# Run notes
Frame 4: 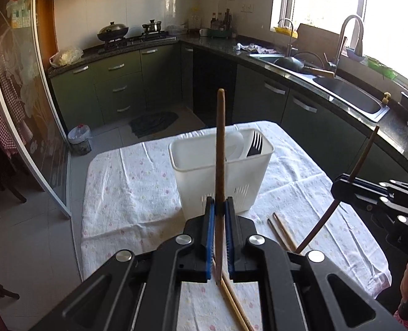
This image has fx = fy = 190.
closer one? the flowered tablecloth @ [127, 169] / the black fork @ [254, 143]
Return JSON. {"estimate": "black fork"}
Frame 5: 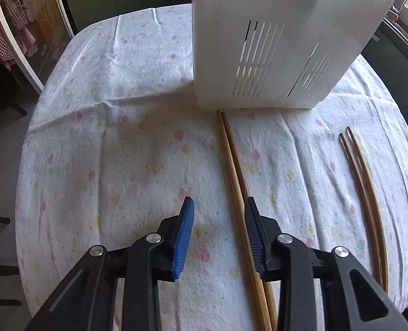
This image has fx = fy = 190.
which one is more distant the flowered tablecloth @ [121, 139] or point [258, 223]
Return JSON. {"estimate": "flowered tablecloth @ [121, 139]"}
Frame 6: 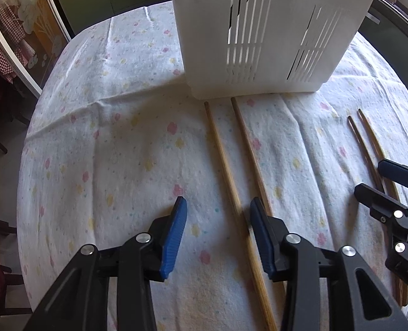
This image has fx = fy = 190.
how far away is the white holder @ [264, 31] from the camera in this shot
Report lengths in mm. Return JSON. {"estimate_mm": 94}
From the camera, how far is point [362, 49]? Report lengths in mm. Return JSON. {"estimate_mm": 196}
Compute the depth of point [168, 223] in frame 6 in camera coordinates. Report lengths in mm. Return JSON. {"estimate_mm": 95}
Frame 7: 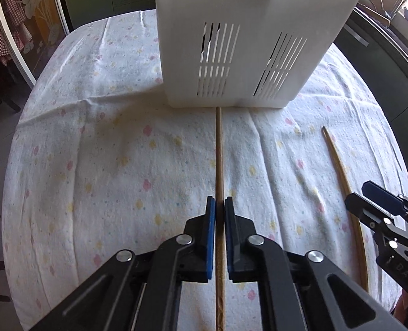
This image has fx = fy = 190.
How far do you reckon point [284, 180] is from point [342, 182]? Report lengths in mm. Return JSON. {"estimate_mm": 76}
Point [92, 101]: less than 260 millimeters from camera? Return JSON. {"estimate": true}
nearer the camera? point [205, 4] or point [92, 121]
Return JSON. {"estimate": "point [205, 4]"}
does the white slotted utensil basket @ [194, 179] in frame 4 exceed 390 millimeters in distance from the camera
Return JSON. {"estimate": false}
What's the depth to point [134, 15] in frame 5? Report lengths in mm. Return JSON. {"estimate_mm": 255}
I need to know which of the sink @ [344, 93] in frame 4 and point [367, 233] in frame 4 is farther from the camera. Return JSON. {"estimate": "sink @ [344, 93] in frame 4"}
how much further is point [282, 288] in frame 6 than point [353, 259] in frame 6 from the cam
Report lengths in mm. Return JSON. {"estimate_mm": 50}
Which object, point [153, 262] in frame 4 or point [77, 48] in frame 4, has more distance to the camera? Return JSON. {"estimate": "point [77, 48] in frame 4"}
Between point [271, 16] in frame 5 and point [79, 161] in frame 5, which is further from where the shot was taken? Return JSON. {"estimate": "point [79, 161] in frame 5"}
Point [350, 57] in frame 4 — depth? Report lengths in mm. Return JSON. {"estimate_mm": 773}
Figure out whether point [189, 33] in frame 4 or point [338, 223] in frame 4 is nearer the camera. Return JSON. {"estimate": "point [338, 223] in frame 4"}
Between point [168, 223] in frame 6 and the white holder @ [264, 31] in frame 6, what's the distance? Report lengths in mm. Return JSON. {"estimate_mm": 127}
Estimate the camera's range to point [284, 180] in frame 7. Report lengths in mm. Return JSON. {"estimate_mm": 162}
